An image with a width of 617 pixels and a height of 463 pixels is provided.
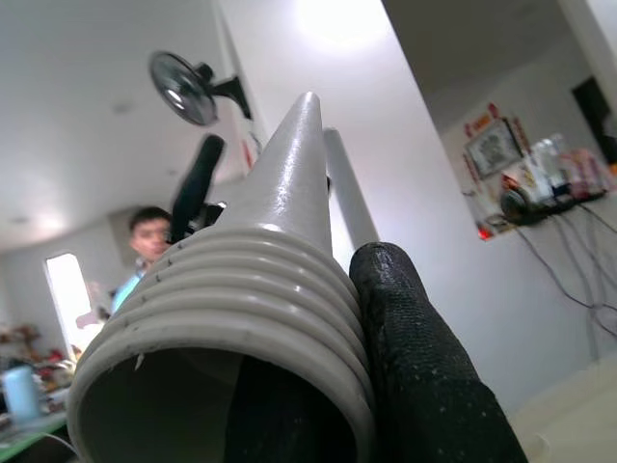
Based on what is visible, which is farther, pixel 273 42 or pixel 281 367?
pixel 273 42

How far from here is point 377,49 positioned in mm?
922

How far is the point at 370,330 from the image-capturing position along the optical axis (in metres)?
0.066

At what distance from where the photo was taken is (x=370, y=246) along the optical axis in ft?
0.300

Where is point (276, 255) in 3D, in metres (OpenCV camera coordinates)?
(-0.005, 0.005, 0.064)

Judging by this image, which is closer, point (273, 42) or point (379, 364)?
point (379, 364)

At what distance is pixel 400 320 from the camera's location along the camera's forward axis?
0.063 meters

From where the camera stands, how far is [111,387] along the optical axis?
0.063 m

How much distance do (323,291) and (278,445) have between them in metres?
0.023

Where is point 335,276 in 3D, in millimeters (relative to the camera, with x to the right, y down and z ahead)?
(5, 9, 68)

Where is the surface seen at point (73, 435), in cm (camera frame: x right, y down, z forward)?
(-3.6, 3.2, 6.0)

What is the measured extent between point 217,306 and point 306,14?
99.5cm

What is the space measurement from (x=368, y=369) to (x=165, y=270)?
3.7 cm

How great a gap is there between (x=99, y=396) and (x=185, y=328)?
21 mm

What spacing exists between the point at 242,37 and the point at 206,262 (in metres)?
0.938

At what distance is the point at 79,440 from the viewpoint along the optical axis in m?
0.060

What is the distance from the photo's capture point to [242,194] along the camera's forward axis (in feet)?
0.306

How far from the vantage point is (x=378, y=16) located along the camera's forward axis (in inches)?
37.11

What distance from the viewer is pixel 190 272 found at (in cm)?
6.2

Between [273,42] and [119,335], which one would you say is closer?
[119,335]
